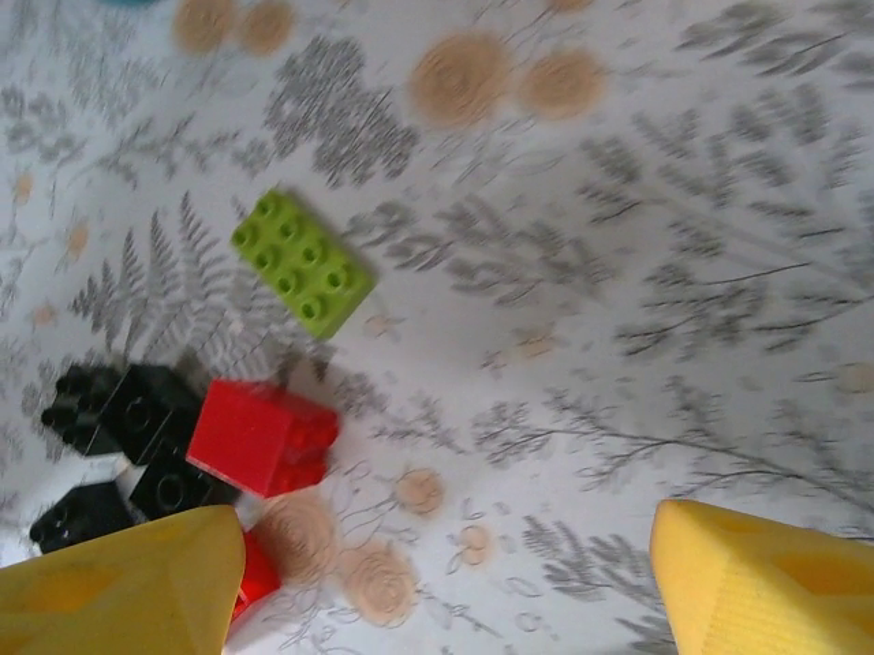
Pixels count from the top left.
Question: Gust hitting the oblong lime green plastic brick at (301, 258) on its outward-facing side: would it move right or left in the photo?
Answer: right

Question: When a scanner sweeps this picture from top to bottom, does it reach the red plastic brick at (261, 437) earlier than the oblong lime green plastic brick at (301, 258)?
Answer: no

